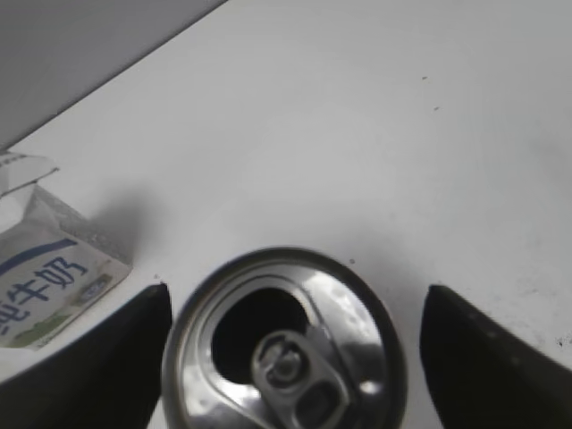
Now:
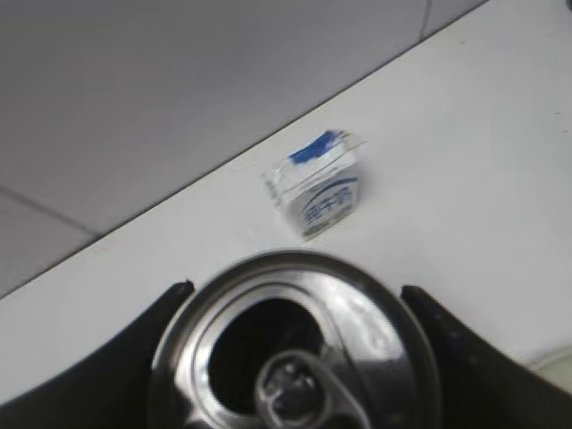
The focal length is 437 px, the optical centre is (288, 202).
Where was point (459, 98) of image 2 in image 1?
[315, 51]
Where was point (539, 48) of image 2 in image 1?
out of view
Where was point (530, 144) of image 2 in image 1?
[417, 112]
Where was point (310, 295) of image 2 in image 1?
moved
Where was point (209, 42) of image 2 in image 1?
out of view
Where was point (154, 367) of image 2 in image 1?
on the gripper
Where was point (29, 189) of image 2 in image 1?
out of view
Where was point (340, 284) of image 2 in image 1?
moved
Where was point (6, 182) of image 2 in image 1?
out of view
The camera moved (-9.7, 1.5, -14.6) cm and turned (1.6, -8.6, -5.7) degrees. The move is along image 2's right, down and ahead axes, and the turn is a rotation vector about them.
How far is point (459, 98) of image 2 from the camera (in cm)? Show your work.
In image 1: (315, 51)
Lens distortion: small
With the camera's turn undone = (315, 51) rotated by (-1.6, 8.6, 5.7) degrees = (396, 68)
Parallax in x = 396 - 459 = -63 px
Pixels from centre = 396 - 288 = 108 px
Depth = (focal length * move right - pixels from centre * move ahead) / parallax = (437 * (-9.7) - 108 * (-14.6)) / (-63) = (-4238.9 - (-1576.8)) / (-63) = -2662.1 / (-63) = 42.3 cm
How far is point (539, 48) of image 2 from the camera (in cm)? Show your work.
In image 1: out of view, so can't triangulate
Depth by eye: about 44.5 cm
